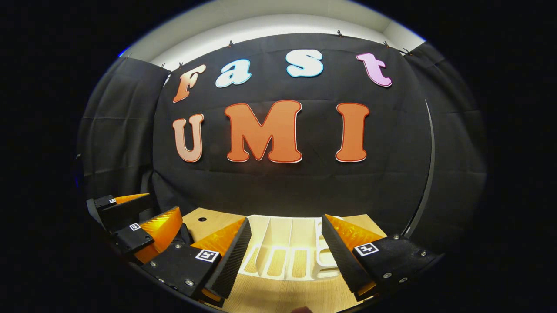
Tell me the distance from the viewpoint to the table near column 201, row 229.
A. 574 millimeters
B. 275 millimeters
C. 132 millimeters
=> A. 574 millimeters
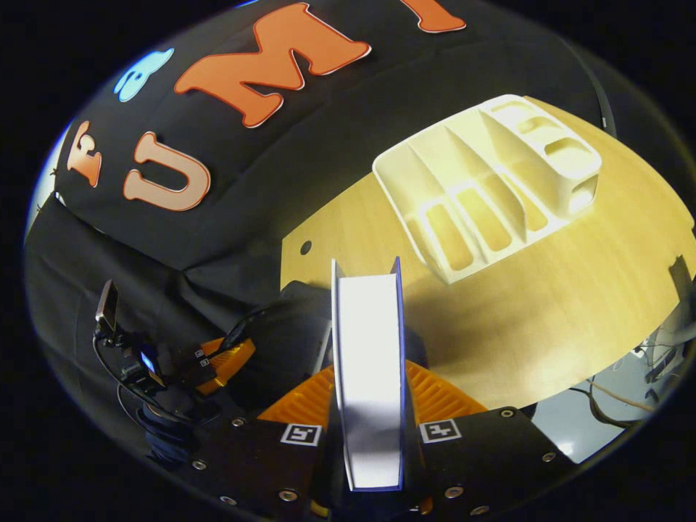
Tell me the distance from the viewpoint to the bookshelf near column 492, row 196.
A. 209 millimeters
B. 371 millimeters
=> B. 371 millimeters
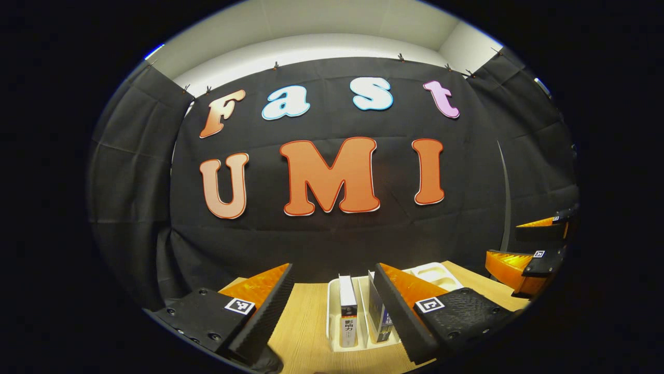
Tell me the distance from the viewpoint to the spot at pixel column 458, row 198.
A. 436 millimeters
B. 623 millimeters
=> B. 623 millimeters
